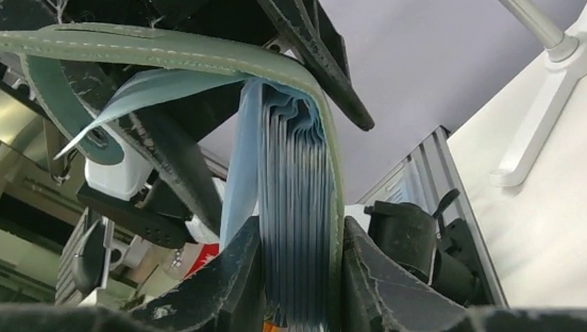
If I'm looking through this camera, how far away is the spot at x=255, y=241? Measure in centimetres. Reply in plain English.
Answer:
The spot at x=255, y=241 is at a depth of 12 centimetres.
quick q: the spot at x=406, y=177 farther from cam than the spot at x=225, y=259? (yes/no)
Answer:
Yes
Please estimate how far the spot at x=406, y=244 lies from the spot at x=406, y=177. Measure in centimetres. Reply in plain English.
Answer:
In the real scene, the spot at x=406, y=244 and the spot at x=406, y=177 are separated by 32 centimetres, point to point.
